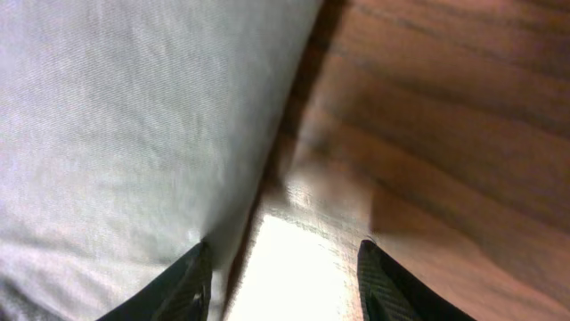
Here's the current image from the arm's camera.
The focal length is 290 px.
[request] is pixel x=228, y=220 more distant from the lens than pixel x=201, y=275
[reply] Yes.
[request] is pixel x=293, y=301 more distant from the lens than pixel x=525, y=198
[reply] Yes.
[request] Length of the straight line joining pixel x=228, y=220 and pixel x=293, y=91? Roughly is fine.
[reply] 6 cm.
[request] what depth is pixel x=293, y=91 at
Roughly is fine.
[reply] 11 cm.
